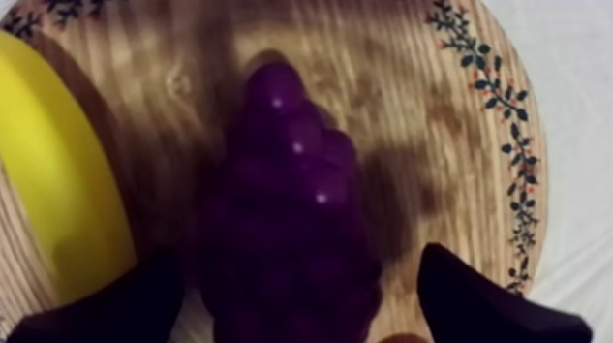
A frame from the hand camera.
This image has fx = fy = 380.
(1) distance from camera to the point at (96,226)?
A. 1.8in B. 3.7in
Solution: B. 3.7in
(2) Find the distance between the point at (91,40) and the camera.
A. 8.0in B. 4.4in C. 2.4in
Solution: B. 4.4in
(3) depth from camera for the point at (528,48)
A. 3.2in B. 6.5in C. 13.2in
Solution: B. 6.5in
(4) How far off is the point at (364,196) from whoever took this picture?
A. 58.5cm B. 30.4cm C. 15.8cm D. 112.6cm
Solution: C. 15.8cm
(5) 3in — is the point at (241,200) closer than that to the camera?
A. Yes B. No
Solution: B. No
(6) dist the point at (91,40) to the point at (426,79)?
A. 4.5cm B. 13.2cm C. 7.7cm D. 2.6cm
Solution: B. 13.2cm
